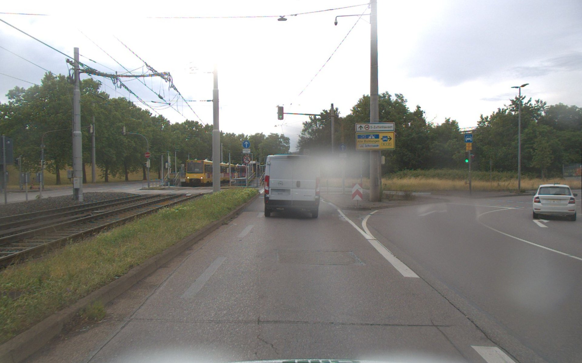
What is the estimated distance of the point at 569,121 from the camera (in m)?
74.3

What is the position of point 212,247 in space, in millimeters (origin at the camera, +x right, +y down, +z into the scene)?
(-1722, 1360, 10137)

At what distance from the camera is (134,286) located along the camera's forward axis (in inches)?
258

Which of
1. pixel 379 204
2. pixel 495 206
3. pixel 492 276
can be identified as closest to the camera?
pixel 492 276

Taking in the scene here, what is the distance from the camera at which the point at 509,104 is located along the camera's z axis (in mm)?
74096

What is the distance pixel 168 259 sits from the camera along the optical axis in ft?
27.5

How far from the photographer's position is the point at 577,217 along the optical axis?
70.0ft

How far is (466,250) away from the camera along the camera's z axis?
33.9 ft

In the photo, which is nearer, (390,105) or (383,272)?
(383,272)

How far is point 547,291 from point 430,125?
220 ft

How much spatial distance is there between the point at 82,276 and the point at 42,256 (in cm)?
265

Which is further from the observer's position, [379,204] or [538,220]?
[379,204]

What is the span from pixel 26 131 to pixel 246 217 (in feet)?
211

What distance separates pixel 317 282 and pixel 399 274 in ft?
4.66

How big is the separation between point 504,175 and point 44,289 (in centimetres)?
5959

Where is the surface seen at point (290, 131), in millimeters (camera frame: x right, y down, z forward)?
(-666, -5758, 62324)

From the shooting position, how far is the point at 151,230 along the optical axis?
1101 centimetres

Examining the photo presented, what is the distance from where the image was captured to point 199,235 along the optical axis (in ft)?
36.5

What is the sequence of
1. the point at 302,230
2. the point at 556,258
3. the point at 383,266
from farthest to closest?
1. the point at 302,230
2. the point at 556,258
3. the point at 383,266

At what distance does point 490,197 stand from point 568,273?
91.4 ft

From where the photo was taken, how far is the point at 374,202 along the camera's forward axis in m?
25.8

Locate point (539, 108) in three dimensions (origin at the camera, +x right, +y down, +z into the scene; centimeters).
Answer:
(3528, -972, 7095)

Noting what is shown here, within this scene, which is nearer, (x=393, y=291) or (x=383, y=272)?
(x=393, y=291)
